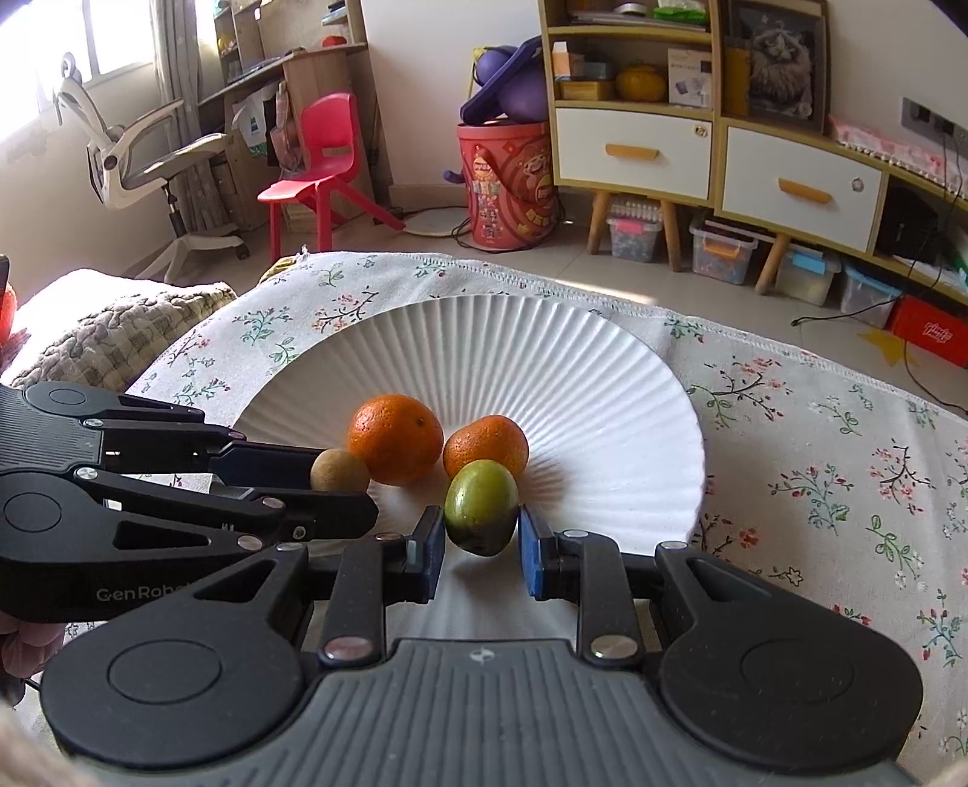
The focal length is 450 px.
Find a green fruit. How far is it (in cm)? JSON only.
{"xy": [482, 515], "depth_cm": 13.3}
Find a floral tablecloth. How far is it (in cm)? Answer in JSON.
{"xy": [816, 459], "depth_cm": 19.3}
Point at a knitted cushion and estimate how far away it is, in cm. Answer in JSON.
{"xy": [115, 338], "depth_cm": 32.1}
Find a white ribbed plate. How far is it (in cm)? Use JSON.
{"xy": [544, 351], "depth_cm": 23.0}
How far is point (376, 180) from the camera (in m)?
1.556
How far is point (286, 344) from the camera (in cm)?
31.0
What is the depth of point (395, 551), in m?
0.099
